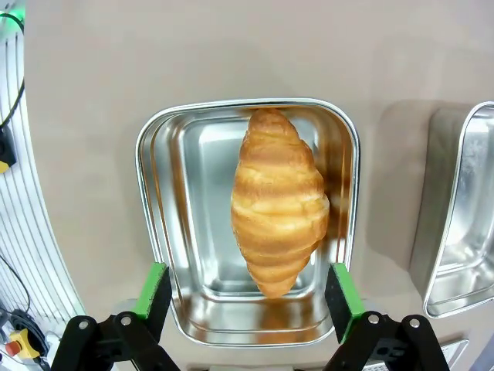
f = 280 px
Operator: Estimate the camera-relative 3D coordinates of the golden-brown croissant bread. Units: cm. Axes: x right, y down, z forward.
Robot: (2.0, 0.8, 17.0)
